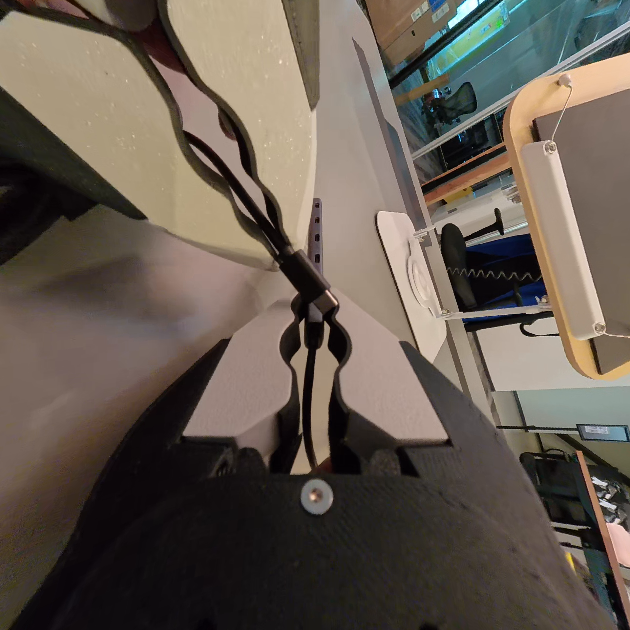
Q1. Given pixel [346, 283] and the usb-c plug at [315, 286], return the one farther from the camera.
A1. Pixel [346, 283]

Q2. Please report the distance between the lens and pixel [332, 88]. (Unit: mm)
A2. Roughly 342 mm

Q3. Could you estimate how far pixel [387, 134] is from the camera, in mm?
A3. Roughly 499 mm

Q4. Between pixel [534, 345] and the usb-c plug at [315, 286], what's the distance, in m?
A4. Roughly 4.966 m

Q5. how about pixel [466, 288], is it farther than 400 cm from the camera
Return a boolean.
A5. False

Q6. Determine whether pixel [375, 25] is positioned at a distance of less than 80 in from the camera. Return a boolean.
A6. False

